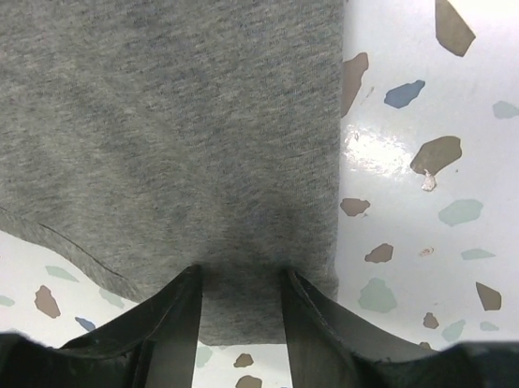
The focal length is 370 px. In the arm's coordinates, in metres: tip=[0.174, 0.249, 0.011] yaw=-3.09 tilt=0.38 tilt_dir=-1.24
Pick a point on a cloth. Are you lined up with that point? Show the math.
Cloth: pixel (145, 139)
Going straight down, the gripper lands at: (240, 273)
Offset right in the image ≈ -0.032 m
Offset up in the image ≈ 0.055 m
Image right, in the arm's axes = (cos(yaw), sin(yaw)) = (cos(-3.09), sin(-3.09)) = (-0.999, -0.052)
Image up, in the arm's axes = (-sin(yaw), cos(yaw)) = (0.052, -0.999)
Move = offset right × image right + offset up × image up = -0.032 × (-0.999, -0.052) + 0.055 × (0.052, -0.999) = (0.035, -0.053) m
Target = tip + move = (0.174, 0.249) + (0.035, -0.053) = (0.209, 0.196) m
Distance to move = √(0.035² + (-0.053)²) = 0.064 m
Lined up (within 0.02 m)? 0.064 ≥ 0.02, so no
